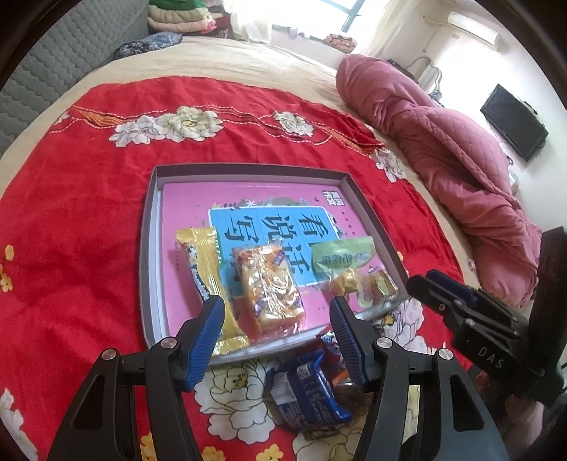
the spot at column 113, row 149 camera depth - 0.244 metres.
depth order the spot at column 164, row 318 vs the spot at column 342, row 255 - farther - The spot at column 342, row 255.
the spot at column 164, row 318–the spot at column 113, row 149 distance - 0.273 metres.
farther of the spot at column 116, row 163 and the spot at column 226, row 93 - The spot at column 226, row 93.
